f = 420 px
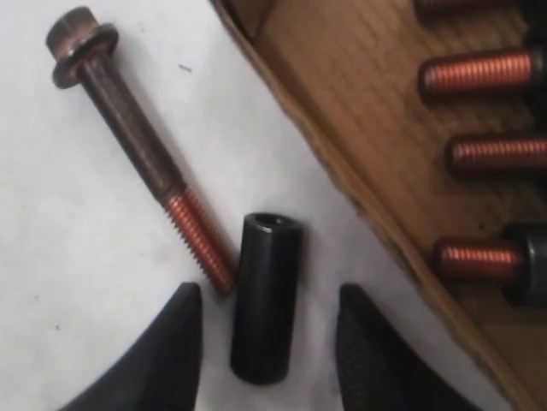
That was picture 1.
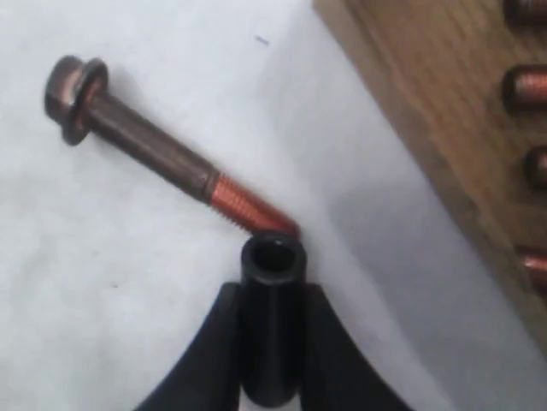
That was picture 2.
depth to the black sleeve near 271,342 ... 10cm
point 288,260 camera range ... 10cm
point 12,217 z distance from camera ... 12cm
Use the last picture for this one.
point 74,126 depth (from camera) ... 10cm
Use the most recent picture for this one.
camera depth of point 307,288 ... 11cm
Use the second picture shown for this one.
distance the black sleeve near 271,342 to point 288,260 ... 2cm
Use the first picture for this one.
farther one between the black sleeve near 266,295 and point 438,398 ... The black sleeve near 266,295
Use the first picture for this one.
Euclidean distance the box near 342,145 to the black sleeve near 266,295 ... 4cm
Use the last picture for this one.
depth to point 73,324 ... 13cm
